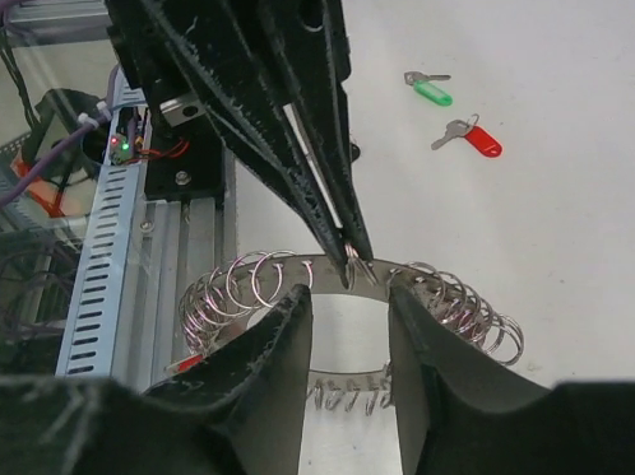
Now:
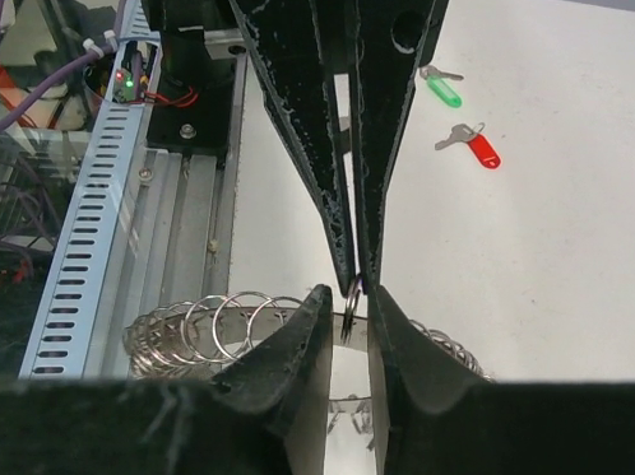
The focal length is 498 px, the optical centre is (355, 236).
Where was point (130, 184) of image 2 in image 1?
[134, 237]
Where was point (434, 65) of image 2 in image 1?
[418, 71]
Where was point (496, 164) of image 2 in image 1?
[498, 152]
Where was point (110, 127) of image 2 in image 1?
[110, 189]
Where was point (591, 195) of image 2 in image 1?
[605, 163]
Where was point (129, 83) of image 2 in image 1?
[125, 146]
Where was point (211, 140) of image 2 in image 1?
[206, 182]
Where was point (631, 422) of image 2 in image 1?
on the gripper
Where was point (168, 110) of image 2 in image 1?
[162, 161]
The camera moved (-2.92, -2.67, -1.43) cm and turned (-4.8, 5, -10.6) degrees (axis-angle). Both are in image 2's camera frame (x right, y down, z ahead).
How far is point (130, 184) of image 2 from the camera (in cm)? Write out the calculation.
In image 1: (134, 237)
Lens distortion: small
Without the rotation = (134, 237) rotated by (4.8, -5, 10.6) degrees = (86, 148)
Disparity in x = 86 - 130 = -44 px
Pixels from centre = 86 - 355 = -269 px
Depth = (focal length * move right - pixels from centre * move ahead) / disparity = (498 * (-2.92) - (-269) * (-1.43)) / (-44) = (-1454.16 - 384.67) / (-44) = -1838.83 / (-44) = 41.8 cm
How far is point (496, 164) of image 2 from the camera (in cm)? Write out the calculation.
In image 1: (498, 152)
Lens distortion: small
Without the rotation = (498, 152) rotated by (4.8, -5, 10.6) degrees = (471, 135)
Disparity in y = 135 - 164 = -29 px
Pixels from centre = 135 - 236 = -101 px
Depth = (focal length * move down - pixels from centre * move ahead) / disparity = (498 * (-2.67) - (-101) * (-1.43)) / (-29) = (-1329.66 - 144.43) / (-29) = -1474.09 / (-29) = 50.8 cm
